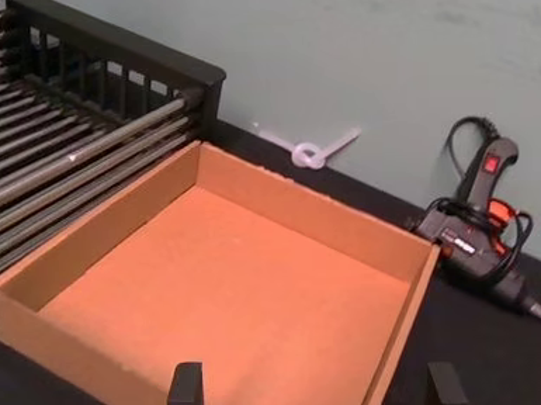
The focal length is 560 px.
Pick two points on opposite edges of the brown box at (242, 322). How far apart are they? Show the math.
True span ~ 20.0 cm
Edge pixels: (54, 239), (386, 386)
Span in the image = sqrt((386 - 54)**2 + (386 - 239)**2) = 363 px
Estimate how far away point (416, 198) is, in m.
0.504
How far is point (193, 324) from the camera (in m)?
0.335
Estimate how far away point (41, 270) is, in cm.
30.6
